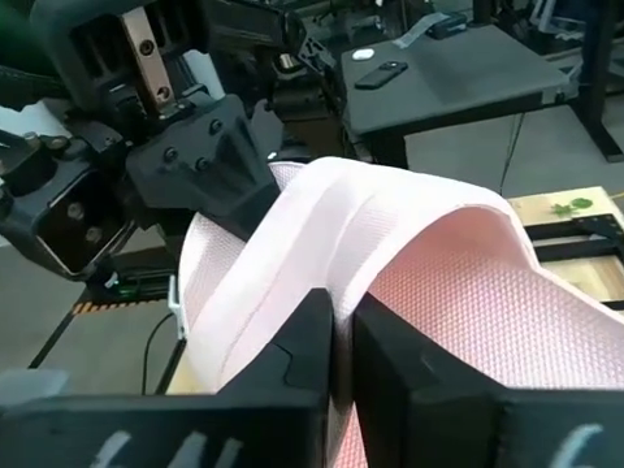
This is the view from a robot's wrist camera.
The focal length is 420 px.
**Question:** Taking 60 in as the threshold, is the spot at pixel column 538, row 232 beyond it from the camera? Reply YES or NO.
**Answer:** NO

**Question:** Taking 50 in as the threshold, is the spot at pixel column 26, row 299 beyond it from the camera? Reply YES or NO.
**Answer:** YES

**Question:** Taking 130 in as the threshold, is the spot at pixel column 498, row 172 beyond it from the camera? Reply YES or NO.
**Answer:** NO

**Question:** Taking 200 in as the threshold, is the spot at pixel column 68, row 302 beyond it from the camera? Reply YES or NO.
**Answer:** NO

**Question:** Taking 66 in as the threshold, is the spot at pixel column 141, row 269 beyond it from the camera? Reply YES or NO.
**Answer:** NO

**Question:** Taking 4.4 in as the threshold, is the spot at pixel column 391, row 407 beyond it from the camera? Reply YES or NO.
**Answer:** NO

